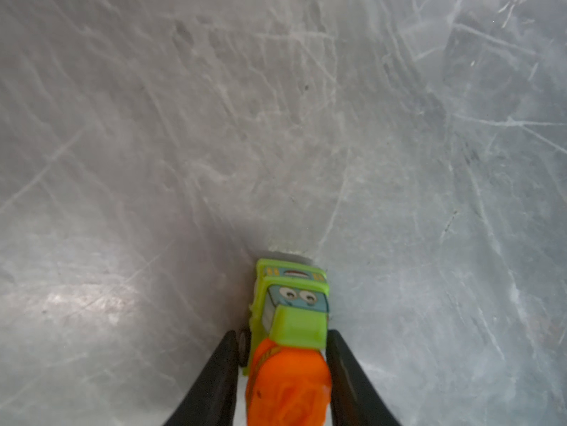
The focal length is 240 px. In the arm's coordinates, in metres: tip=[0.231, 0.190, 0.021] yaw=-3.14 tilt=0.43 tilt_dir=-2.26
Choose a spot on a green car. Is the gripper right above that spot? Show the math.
Green car: pixel (294, 295)
Going straight down, the gripper lands at: (279, 342)
Error right in the picture ≈ 0.003 m
Error up in the picture ≈ 0.023 m
Picture right, in the arm's axes = (cos(yaw), sin(yaw)) = (cos(-3.14), sin(-3.14)) = (-1.000, -0.002)
Picture up, in the arm's axes = (-sin(yaw), cos(yaw)) = (0.002, -1.000)
Move = error right × picture right + error up × picture up = 0.003 × (-1.000, -0.002) + 0.023 × (0.002, -1.000) = (-0.003, -0.023) m
New position = tip + move = (0.231, 0.190) + (-0.003, -0.023) = (0.228, 0.167) m
Distance to move = √((-0.003)² + (-0.023)²) = 0.023 m
Lined up (within 0.02 m)? 0.023 ≥ 0.02, so no
